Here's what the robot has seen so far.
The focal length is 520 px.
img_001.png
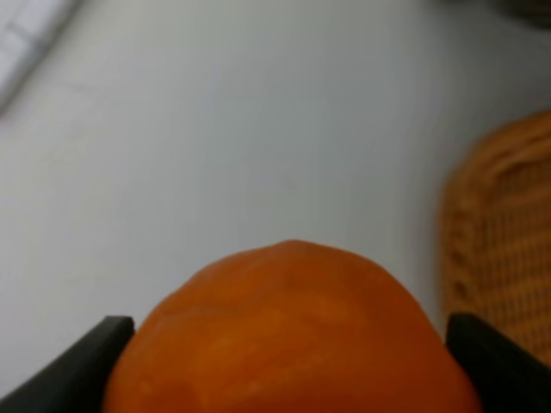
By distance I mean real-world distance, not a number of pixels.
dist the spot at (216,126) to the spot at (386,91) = 3.5 inches
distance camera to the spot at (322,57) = 10.1 inches
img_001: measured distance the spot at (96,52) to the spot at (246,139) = 3.1 inches
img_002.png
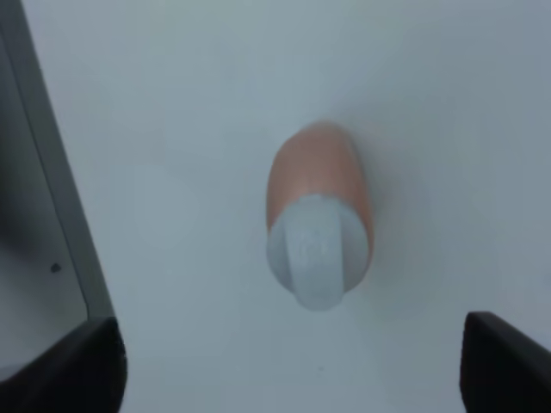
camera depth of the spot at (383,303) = 9.8 inches
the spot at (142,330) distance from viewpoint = 10.5 inches
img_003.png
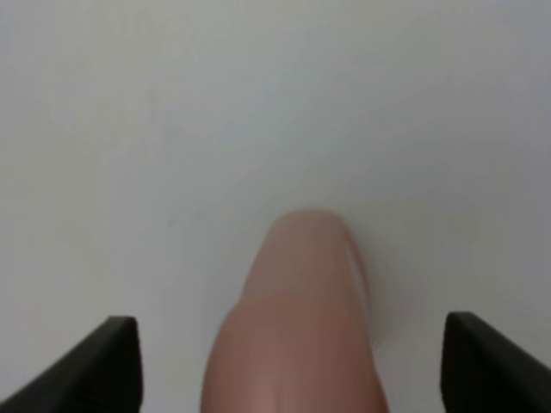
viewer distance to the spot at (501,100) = 6.1 inches
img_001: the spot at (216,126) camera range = 10.0 inches
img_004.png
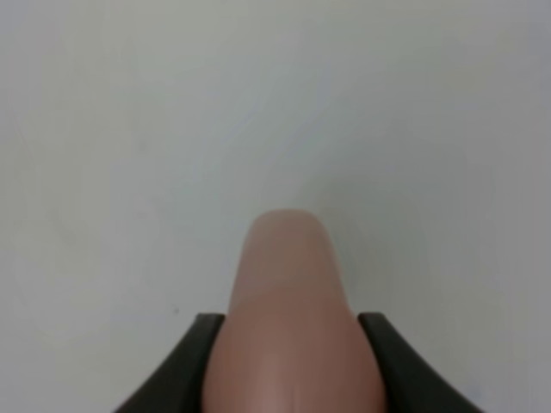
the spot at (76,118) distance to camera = 8.1 inches
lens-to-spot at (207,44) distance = 7.9 inches
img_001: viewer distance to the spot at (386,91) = 10.6 inches
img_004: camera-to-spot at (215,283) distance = 8.6 inches
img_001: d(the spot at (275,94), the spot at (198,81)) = 1.5 inches
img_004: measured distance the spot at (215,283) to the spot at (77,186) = 2.7 inches
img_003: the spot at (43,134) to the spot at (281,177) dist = 3.1 inches
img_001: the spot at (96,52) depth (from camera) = 9.3 inches
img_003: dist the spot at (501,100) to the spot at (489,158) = 0.7 inches
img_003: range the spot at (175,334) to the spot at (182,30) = 3.8 inches
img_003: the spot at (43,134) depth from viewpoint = 6.7 inches
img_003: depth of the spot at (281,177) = 6.5 inches
